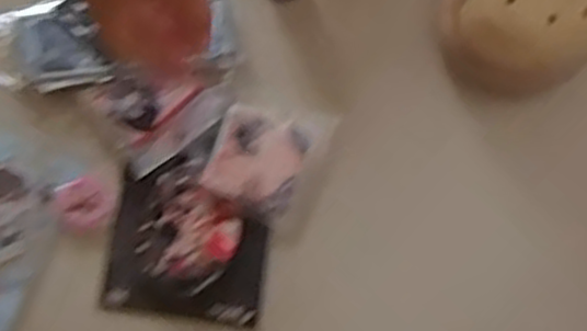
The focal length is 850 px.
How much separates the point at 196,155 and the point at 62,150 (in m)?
0.085

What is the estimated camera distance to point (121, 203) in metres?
0.532

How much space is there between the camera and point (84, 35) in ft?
1.771

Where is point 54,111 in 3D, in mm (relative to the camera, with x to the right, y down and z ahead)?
(-152, -34, 530)

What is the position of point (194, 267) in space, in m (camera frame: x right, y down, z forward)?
(-0.061, 0.063, 0.522)

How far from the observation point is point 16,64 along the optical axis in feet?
1.748

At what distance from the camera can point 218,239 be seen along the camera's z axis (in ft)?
1.734

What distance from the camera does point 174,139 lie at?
0.535m

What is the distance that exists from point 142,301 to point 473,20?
27.3cm

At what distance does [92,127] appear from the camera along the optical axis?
531 millimetres

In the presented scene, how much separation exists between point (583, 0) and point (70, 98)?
1.073 feet

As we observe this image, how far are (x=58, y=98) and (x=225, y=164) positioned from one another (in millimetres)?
115

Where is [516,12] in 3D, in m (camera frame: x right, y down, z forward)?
(0.138, -0.095, 0.542)

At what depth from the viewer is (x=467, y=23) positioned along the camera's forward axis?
55.3cm

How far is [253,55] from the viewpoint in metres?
0.552

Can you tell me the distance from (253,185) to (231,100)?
0.057 metres

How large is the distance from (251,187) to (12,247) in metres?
0.152

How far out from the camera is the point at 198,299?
0.528 meters
